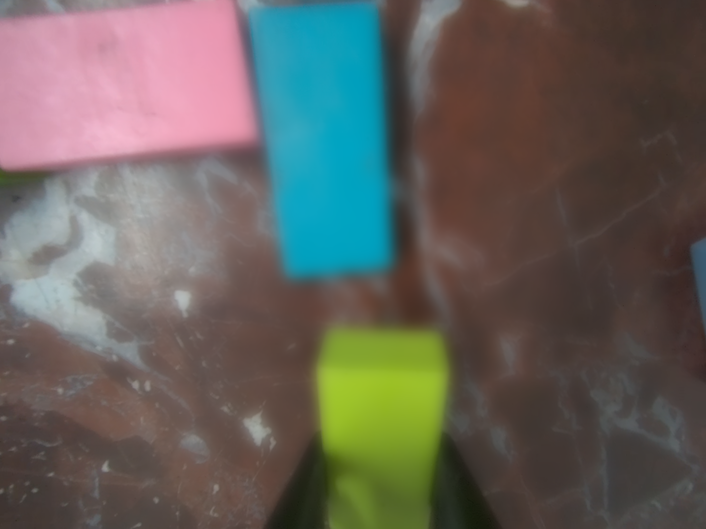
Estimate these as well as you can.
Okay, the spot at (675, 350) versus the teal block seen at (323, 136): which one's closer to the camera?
The teal block seen at (323, 136)
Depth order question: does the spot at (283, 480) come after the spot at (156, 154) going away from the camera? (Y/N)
Y
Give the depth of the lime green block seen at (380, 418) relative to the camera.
7.7 cm
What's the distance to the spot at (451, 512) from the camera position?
7.0 cm
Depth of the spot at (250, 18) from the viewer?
7.4 cm
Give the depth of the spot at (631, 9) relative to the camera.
8.4 cm
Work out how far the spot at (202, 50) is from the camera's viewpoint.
7.5 cm
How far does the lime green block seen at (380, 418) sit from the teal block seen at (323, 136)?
6.6 cm
